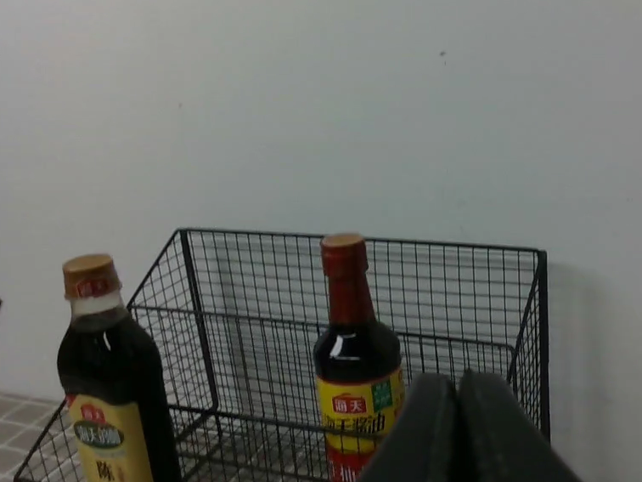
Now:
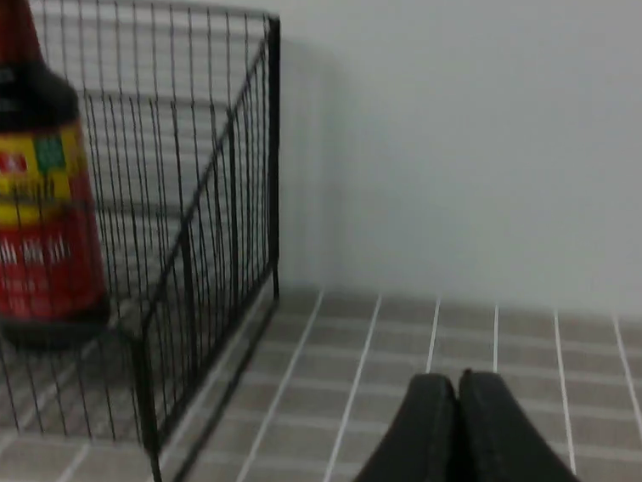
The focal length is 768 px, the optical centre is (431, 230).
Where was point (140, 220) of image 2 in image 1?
hidden
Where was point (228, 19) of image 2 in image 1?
[504, 252]
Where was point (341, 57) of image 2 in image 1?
[604, 282]
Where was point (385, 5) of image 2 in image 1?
out of view
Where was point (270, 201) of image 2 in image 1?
[543, 408]
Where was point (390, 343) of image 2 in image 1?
out of view
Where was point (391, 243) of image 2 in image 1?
out of view
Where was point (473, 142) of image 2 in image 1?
out of view
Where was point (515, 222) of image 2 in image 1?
out of view
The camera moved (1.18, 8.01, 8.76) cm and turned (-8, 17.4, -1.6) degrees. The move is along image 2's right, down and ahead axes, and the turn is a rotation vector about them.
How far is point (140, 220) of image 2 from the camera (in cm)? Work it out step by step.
Same point in image 1: hidden, so can't triangulate
Estimated depth ≈ 65.2 cm
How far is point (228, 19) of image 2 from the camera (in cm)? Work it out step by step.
Same point in image 1: (504, 252)
Lens distortion: small
Corrected for the turn = (504, 252) rotated by (8, -17.4, 1.6) degrees = (268, 142)
Parallax in y = 142 − 19 = 123 px
Pixels from centre = 142 − 230 = -88 px
Depth = (focal length × move down − pixels from centre × move ahead) / parallax = (768 × 8.01 − (-88) × 8.76) / 123 = (6151.68 − (-770.88)) / 123 = 6922.56 / 123 = 56.3 cm
